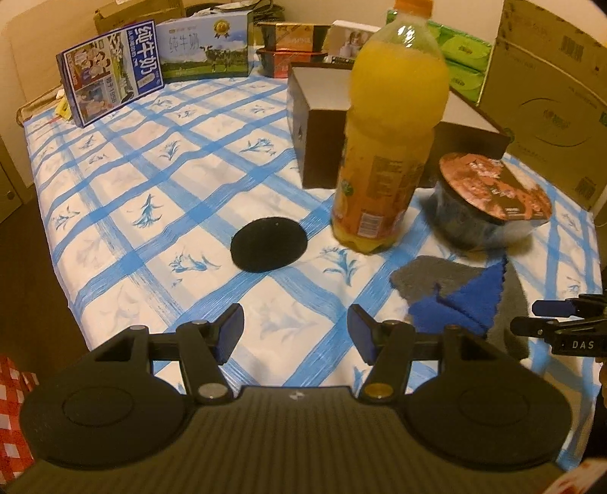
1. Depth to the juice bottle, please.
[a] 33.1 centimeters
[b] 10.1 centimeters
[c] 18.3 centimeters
c
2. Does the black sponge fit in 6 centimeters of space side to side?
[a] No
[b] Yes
a
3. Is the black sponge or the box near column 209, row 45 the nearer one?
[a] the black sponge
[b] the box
a
